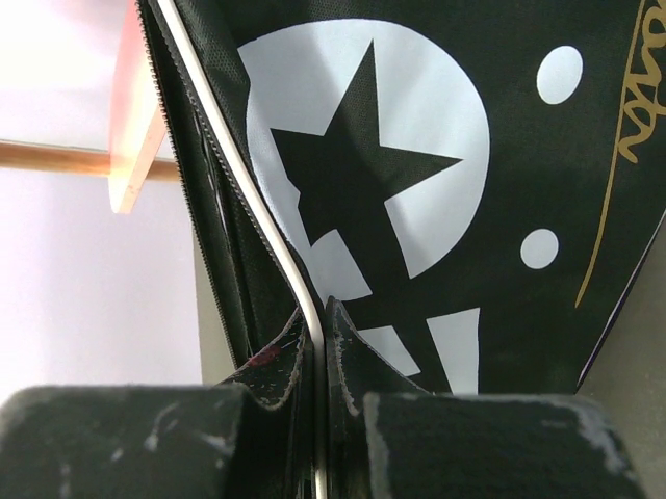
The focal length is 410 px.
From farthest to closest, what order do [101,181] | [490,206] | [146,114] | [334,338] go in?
[101,181] > [146,114] > [490,206] > [334,338]

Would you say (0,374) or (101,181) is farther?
(101,181)

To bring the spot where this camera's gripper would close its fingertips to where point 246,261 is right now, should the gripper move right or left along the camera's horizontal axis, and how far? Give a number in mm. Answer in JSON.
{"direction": "left", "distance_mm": 26}

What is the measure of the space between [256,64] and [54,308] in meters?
0.843

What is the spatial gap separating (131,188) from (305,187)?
0.353m

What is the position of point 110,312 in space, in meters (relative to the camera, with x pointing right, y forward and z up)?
(-0.454, 0.828, -0.121)

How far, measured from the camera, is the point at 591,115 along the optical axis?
0.607ft

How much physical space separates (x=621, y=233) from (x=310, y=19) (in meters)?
0.184

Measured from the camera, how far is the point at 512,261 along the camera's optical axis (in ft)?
0.641

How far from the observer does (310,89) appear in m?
0.142

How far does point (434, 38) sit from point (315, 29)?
0.162 feet

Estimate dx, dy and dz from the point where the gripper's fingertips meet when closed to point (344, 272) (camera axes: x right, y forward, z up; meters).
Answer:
(0.009, 0.017, 0.012)

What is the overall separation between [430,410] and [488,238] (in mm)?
169

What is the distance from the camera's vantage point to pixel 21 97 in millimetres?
657

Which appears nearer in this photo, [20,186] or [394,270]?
[394,270]

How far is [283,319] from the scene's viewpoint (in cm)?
15.2

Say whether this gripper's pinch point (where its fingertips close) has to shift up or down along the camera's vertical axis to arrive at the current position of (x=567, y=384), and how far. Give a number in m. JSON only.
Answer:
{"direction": "down", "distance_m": 0.054}

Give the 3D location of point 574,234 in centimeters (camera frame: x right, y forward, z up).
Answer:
(12.0, 20.1, 0.9)

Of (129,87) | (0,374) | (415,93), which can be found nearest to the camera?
(415,93)

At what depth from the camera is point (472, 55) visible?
0.536 ft

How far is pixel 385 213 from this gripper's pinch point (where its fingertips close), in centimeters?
4.8

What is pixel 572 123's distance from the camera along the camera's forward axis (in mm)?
183

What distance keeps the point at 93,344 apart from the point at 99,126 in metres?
0.425

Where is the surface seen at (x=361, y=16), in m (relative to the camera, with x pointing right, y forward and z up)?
(0.010, 0.141, 0.083)

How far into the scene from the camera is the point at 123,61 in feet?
1.474

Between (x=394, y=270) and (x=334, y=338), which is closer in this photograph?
(x=334, y=338)

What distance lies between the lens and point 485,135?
175 millimetres
